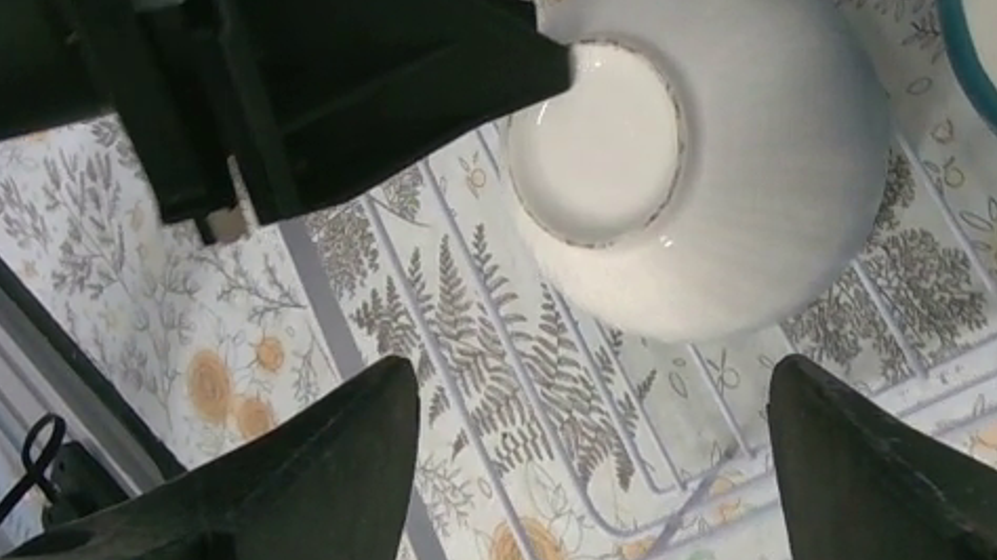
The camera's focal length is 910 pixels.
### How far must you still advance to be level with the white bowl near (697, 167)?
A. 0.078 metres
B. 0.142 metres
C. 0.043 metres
A.

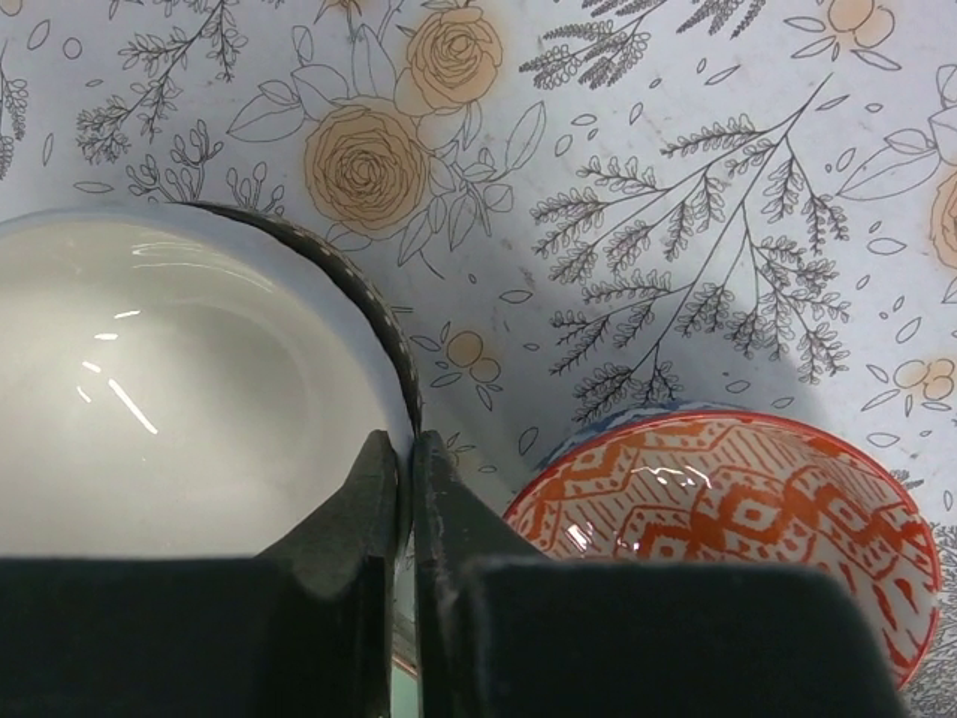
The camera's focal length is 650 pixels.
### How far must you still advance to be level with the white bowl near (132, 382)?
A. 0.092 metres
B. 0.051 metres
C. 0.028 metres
C.

